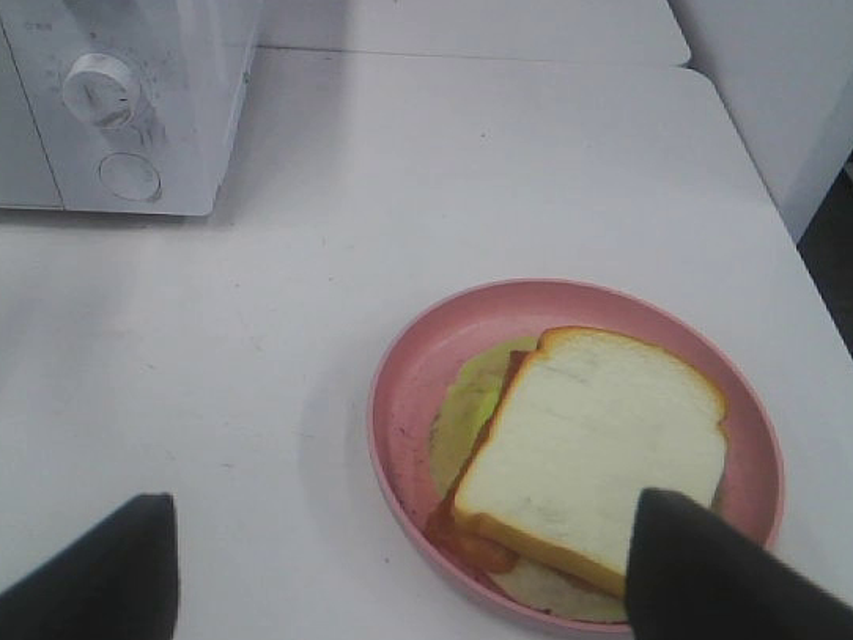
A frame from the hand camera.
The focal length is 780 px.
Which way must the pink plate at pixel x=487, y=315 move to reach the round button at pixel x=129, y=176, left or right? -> left
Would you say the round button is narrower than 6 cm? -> yes
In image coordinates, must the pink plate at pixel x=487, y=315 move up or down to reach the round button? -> up
